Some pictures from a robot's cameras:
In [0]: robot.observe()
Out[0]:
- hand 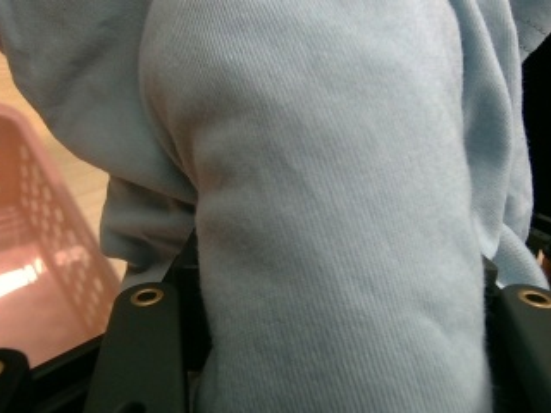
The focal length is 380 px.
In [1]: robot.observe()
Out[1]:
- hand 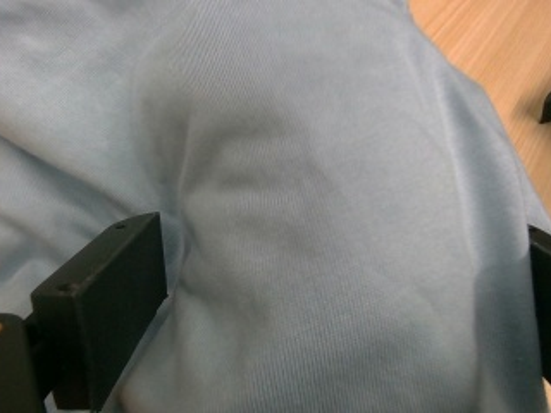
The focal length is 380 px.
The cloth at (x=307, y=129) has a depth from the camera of 6.3cm.
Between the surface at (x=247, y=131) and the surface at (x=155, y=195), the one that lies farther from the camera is the surface at (x=155, y=195).
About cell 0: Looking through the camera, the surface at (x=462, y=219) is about 6.2cm away.
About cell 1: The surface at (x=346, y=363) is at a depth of 5.4cm.
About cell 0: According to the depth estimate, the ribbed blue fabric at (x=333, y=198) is 5.5cm from the camera.
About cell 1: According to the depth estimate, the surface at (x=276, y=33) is 7.0cm from the camera.
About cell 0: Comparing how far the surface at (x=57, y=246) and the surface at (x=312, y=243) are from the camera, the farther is the surface at (x=57, y=246).
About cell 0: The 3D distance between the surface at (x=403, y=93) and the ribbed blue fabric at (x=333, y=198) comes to 2.2cm.
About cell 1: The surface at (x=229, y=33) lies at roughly 7.2cm from the camera.
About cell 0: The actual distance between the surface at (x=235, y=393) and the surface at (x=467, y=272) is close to 4.2cm.
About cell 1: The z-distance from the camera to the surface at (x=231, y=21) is 7.2cm.
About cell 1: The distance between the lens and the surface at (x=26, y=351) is 5.5cm.
